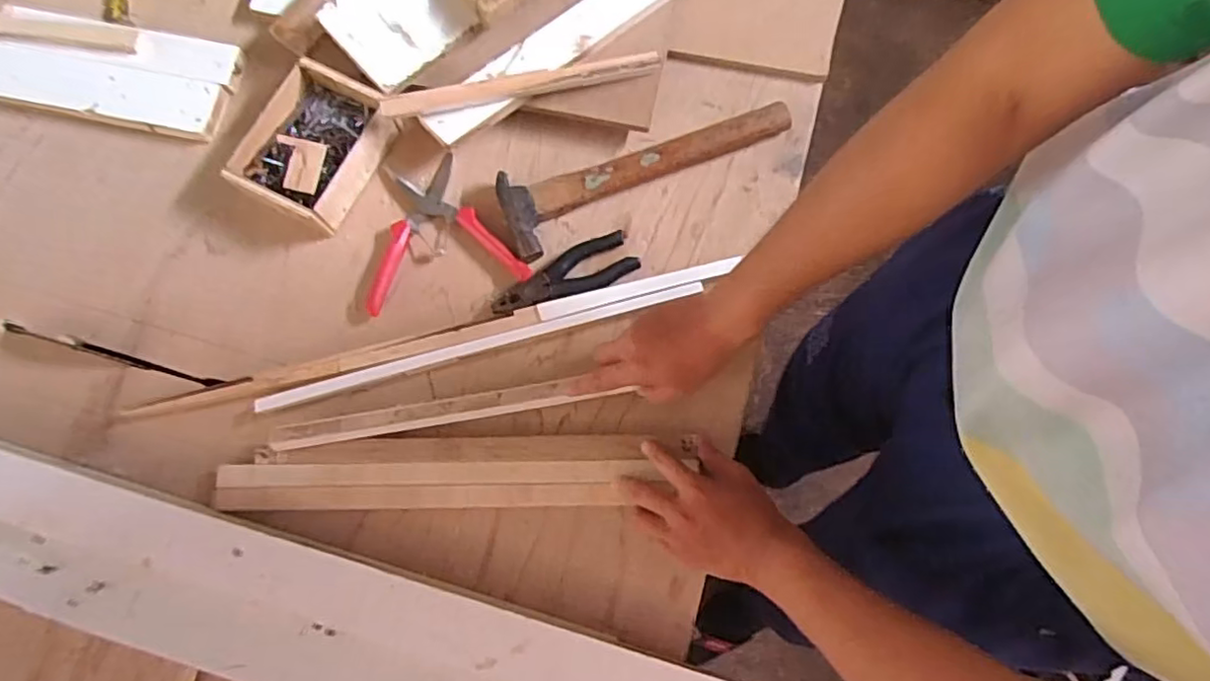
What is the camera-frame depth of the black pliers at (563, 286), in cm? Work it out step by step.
Edge pixels: (490, 307), (636, 257)
Actual size across the line of sight ≈ 15.0 cm
Apparent size = sqrt((636 - 490)^2 + (307 - 257)^2) = 154 px
Focal length ≈ 640 px
Depth = focal length * actual size / apparent size = 640 * 15.0 / 154 = 62.3 cm
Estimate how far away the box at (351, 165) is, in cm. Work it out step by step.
Edge pixels: (315, 77), (246, 193)
Actual size across the line of sight ≈ 13.4 cm
Apparent size = sqrt((315 - 246)^2 + (193 - 77)^2) = 135 px
Depth = focal length * actual size / apparent size = 640 * 13.4 / 135 = 63.5 cm
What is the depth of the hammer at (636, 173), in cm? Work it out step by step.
Edge pixels: (497, 200), (791, 125)
Actual size across the line of sight ≈ 30.4 cm
Apparent size = sqrt((791 - 497)^2 + (200 - 125)^2) = 303 px
Depth = focal length * actual size / apparent size = 640 * 30.4 / 303 = 64.2 cm
